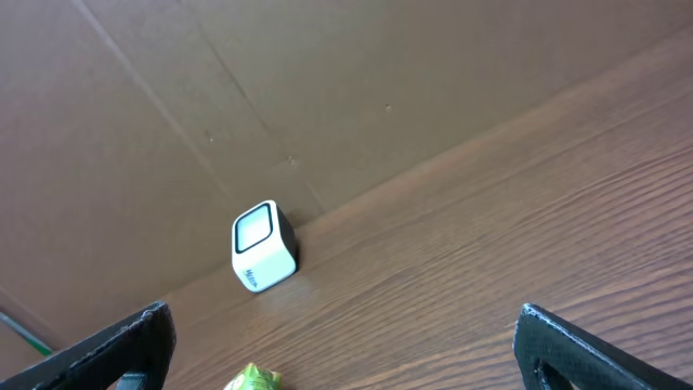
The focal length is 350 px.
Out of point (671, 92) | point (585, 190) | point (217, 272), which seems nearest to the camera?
point (585, 190)

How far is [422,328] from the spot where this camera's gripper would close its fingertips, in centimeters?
26.2

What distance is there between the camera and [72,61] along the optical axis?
22.73 inches

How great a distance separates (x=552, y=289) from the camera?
29.0cm

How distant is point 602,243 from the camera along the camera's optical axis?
0.988 feet

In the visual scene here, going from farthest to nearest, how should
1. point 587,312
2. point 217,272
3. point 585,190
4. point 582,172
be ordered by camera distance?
point 217,272 > point 582,172 > point 585,190 > point 587,312

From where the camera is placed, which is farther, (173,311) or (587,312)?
(173,311)

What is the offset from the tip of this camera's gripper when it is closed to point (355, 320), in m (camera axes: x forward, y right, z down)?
(0.292, 0.014, 0.104)

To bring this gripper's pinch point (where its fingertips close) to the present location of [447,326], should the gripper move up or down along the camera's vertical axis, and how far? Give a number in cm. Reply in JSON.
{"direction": "down", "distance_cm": 8.5}

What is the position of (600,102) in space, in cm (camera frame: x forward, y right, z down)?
(48.4, 35.7, -12.7)

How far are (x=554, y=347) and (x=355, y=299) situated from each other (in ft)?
1.15

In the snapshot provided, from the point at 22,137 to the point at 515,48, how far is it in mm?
874

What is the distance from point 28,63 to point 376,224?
0.64 m

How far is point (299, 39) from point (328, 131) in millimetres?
154

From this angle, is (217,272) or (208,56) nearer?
(208,56)

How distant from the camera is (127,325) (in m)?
0.08

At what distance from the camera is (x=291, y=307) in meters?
0.47

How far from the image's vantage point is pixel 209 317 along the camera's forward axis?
0.57m

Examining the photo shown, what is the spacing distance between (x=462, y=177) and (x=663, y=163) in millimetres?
224

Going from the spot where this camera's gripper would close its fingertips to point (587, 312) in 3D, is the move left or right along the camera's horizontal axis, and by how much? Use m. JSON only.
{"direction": "right", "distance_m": 0.182}

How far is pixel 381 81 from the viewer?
1.868 ft

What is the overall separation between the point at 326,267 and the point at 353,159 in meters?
0.21

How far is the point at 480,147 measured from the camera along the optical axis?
1.837 feet

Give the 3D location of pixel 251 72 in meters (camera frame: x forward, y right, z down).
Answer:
(0.573, -0.150, -0.199)

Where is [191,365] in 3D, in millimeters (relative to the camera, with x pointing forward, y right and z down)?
(485, -212, 239)

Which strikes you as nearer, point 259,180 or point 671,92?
point 671,92

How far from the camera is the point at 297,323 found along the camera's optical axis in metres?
0.44
